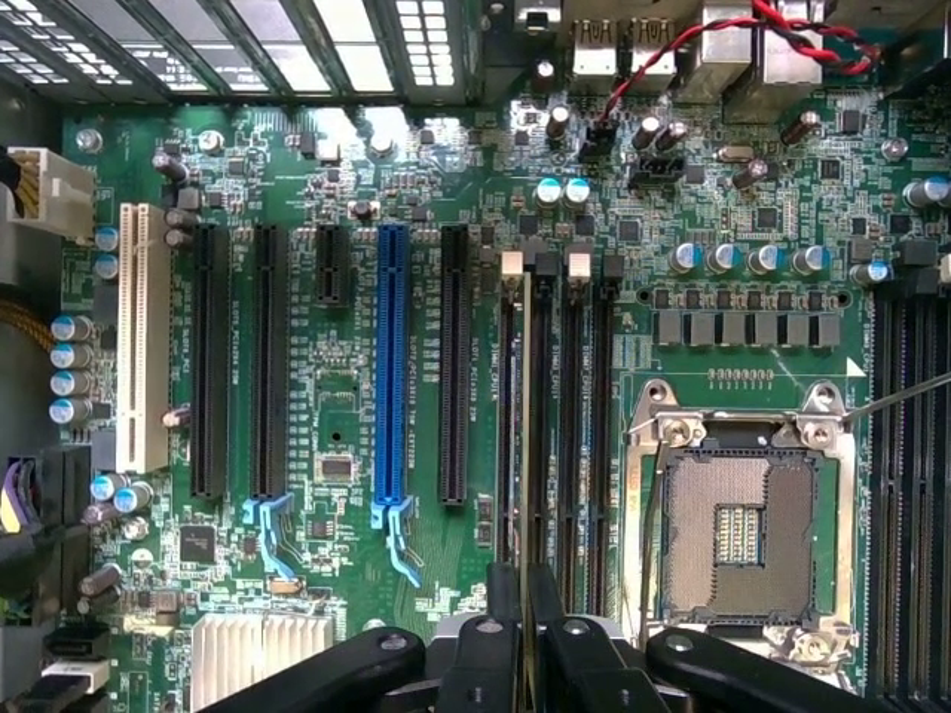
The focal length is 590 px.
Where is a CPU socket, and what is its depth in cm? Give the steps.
Pixel: (739, 529)
Opposite edges: (624, 525), (854, 527)
Span in the image = sqrt((854 - 624)^2 + (527 - 525)^2) = 230 px
True span ≈ 7.7 cm
Depth = focal length * true span / span in the image = 590 * 7.7 / 230 = 19.8 cm
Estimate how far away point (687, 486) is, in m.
0.194
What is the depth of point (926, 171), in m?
0.193
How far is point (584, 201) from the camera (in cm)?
19.0
